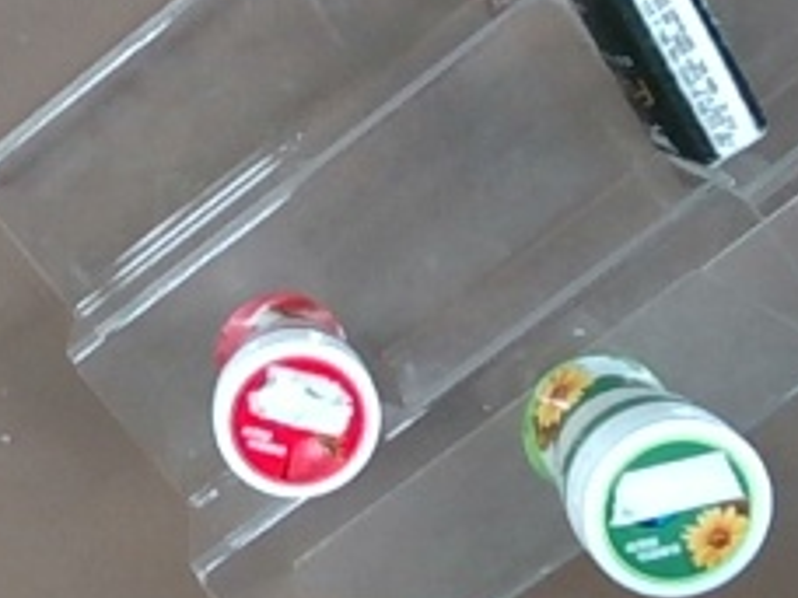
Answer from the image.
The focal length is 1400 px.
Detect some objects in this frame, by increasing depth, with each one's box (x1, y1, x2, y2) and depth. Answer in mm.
white round container: [525, 357, 774, 598], 369 mm
white round container: [214, 294, 382, 500], 403 mm

